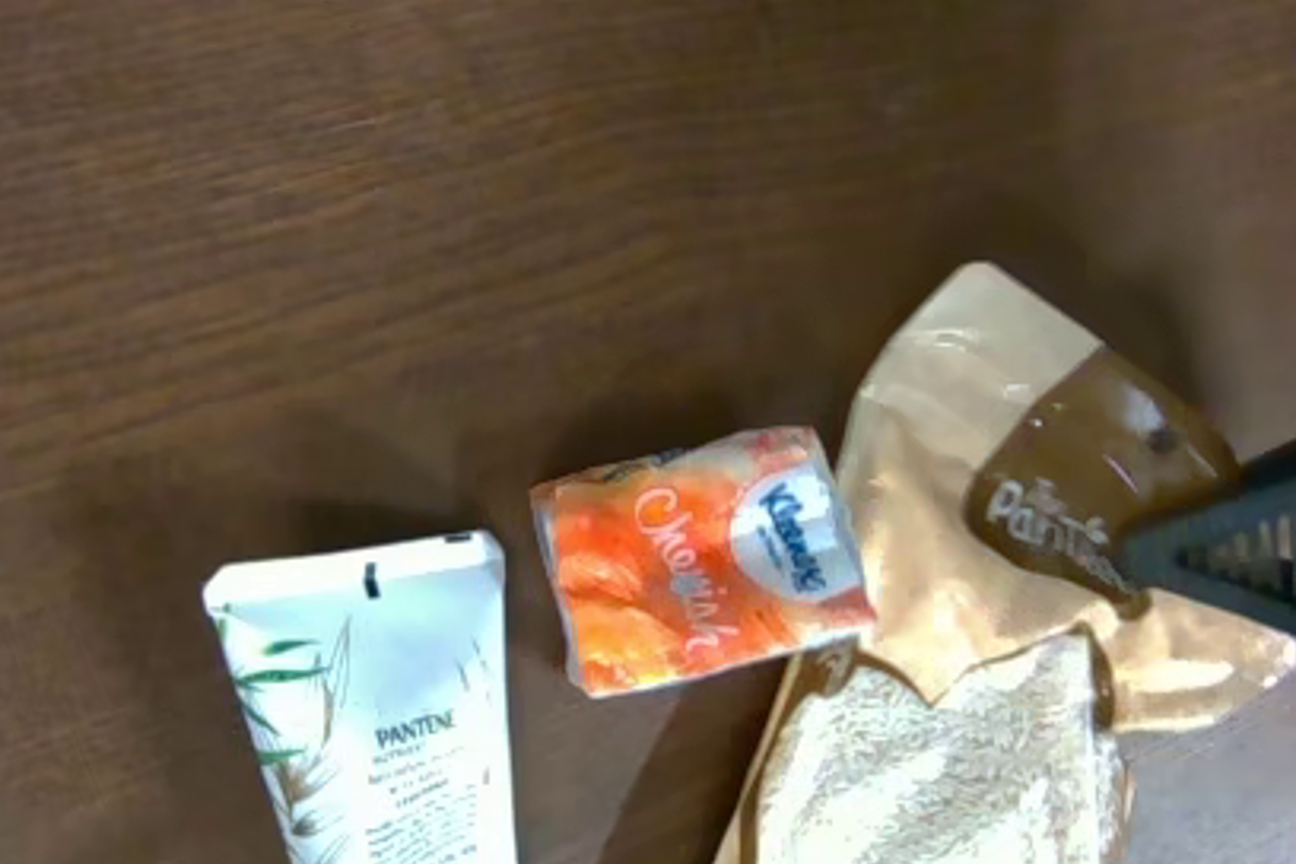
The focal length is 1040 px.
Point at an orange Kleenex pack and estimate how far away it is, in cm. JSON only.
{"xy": [700, 554], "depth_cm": 24.7}
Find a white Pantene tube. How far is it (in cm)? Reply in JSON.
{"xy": [357, 630], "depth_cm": 22.3}
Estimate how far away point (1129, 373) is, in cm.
27.9
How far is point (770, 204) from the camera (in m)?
0.276
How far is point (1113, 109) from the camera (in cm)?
30.9
